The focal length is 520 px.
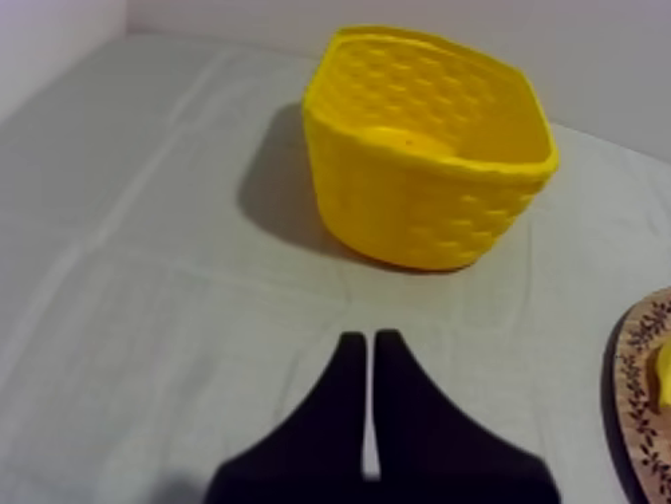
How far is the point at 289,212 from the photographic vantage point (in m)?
0.416

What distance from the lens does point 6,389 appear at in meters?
0.256

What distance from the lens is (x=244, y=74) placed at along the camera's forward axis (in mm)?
602

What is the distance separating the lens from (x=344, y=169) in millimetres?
326

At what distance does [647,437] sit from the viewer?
0.291 metres

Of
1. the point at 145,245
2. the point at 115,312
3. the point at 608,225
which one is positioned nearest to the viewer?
the point at 115,312

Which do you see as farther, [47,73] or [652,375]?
[47,73]

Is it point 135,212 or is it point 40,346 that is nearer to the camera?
point 40,346

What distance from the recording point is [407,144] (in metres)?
0.517

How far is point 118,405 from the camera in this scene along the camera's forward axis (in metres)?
0.267

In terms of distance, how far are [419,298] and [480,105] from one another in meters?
0.234

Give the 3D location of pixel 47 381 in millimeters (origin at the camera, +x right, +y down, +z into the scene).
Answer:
(-172, 76, 267)

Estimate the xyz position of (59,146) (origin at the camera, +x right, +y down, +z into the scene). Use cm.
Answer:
(-26.6, -10.1, 44.0)

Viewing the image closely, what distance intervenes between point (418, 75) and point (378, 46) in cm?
5.4

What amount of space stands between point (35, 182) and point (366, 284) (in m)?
0.300

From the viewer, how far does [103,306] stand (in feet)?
1.038

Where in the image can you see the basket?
(429, 146)

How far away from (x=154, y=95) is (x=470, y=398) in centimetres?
44.5
